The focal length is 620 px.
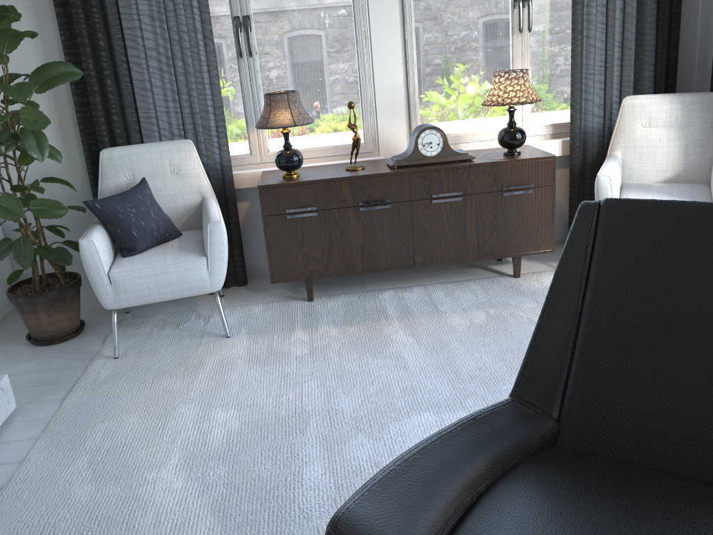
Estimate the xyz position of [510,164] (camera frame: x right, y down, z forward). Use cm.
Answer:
(72, -36, 289)

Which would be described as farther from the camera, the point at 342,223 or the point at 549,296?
the point at 342,223

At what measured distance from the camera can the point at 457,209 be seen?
2926mm

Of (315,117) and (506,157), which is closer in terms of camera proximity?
(506,157)

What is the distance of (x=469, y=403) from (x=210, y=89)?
197 centimetres

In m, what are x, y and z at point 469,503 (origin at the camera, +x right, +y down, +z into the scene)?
(0.20, 0.47, 1.11)

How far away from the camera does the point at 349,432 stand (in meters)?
1.95

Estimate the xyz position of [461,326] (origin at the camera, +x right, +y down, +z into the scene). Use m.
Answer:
(0.45, 0.36, 2.63)

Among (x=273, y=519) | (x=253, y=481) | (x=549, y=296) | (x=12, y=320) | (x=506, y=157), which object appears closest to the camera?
(x=549, y=296)

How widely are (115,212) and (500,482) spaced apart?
2070 millimetres

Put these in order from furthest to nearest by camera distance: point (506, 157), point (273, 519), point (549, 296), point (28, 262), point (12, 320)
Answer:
point (12, 320)
point (506, 157)
point (28, 262)
point (273, 519)
point (549, 296)

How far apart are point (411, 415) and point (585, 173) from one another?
192 cm

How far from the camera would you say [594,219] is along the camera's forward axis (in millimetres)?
1272

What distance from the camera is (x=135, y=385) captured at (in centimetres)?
237

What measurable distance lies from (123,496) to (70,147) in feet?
6.66

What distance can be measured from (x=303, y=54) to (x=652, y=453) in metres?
2.54

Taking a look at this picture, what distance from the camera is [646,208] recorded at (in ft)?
4.01

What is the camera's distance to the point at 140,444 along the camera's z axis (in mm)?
1988

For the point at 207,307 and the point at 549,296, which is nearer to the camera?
the point at 549,296

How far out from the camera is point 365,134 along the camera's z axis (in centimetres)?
327

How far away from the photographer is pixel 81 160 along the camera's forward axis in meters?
3.19

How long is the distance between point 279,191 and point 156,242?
0.59m

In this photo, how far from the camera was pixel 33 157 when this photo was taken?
2.55 metres
